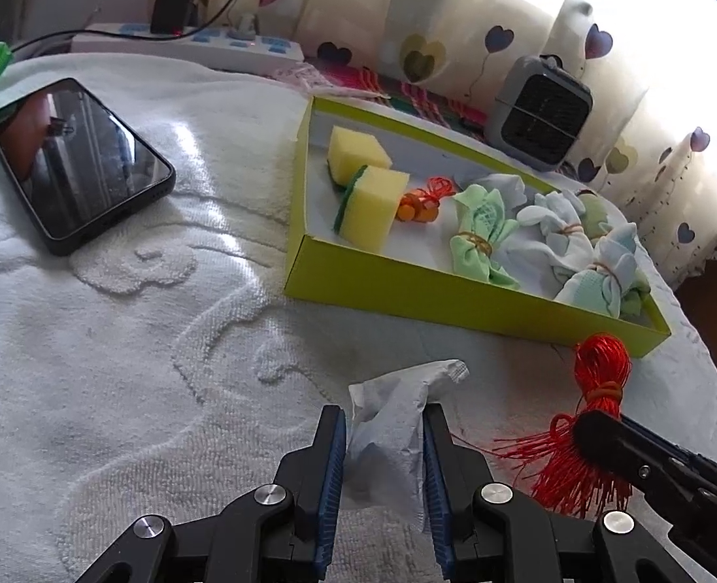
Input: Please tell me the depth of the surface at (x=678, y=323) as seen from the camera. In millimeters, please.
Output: 345 mm
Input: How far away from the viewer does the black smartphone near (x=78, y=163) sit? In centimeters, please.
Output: 16.5 cm
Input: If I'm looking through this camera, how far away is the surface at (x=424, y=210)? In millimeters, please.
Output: 231 mm
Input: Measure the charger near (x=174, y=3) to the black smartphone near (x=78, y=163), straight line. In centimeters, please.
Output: 26.1 cm
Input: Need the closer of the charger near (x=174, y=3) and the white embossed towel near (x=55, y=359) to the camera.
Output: the white embossed towel
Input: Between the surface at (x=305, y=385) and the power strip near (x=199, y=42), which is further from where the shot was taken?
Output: the power strip near (x=199, y=42)
